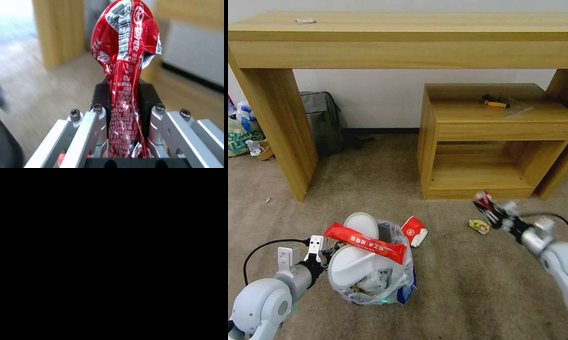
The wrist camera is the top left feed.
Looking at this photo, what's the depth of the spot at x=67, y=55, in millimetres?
883 mm
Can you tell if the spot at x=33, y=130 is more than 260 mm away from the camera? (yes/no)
Yes
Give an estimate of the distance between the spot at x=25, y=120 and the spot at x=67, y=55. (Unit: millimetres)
449 mm
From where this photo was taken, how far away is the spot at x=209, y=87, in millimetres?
847 mm
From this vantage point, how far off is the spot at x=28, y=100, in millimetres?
649 mm
